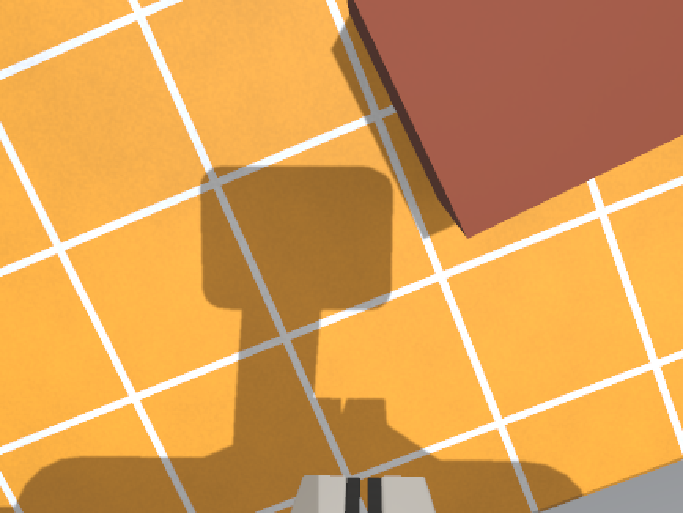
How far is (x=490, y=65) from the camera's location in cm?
10.3

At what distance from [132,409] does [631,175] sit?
0.116 meters

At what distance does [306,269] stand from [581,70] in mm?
73

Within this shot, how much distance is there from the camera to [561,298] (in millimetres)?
156

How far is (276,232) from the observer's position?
15.5 cm

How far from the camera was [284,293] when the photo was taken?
158 millimetres

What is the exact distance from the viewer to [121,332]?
16.0 cm

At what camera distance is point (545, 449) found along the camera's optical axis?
0.162 m

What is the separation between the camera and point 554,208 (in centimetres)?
15.2

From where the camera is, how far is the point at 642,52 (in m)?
0.102

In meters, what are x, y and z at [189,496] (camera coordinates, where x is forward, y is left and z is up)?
(0.167, 0.034, -0.053)

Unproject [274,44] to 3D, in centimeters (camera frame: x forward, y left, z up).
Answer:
(14.8, 1.3, 4.2)
